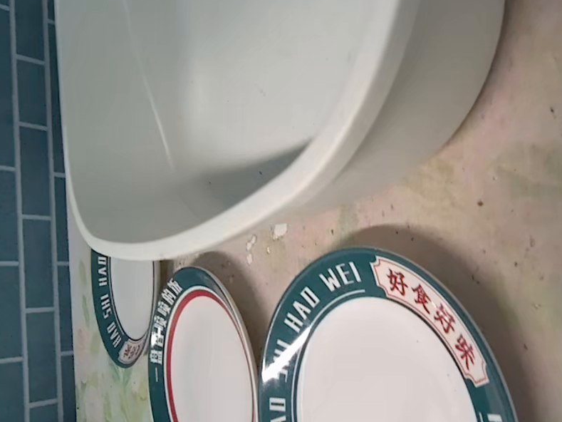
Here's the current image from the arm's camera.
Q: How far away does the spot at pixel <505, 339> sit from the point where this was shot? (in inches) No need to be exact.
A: 7 inches.
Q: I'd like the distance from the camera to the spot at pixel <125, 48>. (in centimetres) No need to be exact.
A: 40 centimetres.
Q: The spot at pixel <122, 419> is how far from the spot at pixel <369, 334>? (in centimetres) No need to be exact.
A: 42 centimetres.
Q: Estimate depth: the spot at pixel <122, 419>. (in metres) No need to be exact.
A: 0.56 metres.
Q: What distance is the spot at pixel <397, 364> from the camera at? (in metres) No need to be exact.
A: 0.23 metres.
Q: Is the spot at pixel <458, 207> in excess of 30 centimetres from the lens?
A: No.
